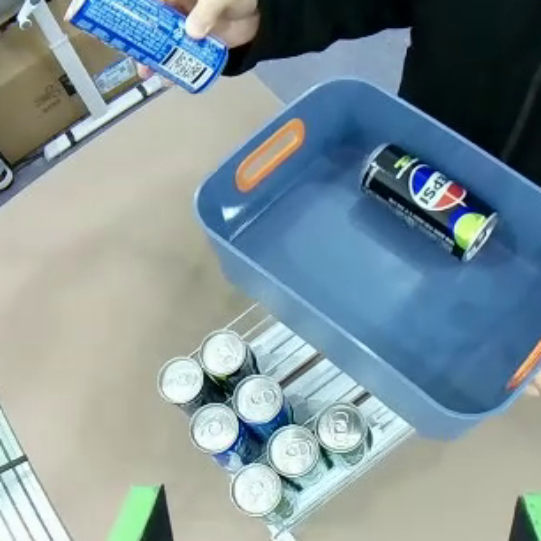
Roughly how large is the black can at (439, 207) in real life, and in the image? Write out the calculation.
Actual size ~ 12.3 cm
Opposite edges: (370, 160), (486, 239)
Size in the image = sqrt((486 - 370)**2 + (239 - 160)**2) = 140 px
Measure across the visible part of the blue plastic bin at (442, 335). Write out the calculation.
Actual size ~ 21.1 cm
Opposite edges: (315, 346), (475, 147)
Size in the image = sqrt((475 - 315)**2 + (346 - 147)**2) = 255 px
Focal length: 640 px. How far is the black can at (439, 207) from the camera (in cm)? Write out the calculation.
Depth = focal length * actual size / size in the image = 640 * 12.3 / 140 = 56.2 cm
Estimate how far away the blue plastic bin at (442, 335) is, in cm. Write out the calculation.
Depth = focal length * actual size / size in the image = 640 * 21.1 / 255 = 53.0 cm
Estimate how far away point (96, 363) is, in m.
0.821
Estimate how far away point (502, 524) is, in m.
0.708
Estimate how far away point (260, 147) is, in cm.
52.4
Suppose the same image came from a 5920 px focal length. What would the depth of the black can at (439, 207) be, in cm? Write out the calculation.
Depth = focal length * actual size / size in the image = 5920 * 12.3 / 140 = 520.1 cm
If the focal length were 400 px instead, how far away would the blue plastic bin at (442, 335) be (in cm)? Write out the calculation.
Depth = focal length * actual size / size in the image = 400 * 21.1 / 255 = 33.1 cm
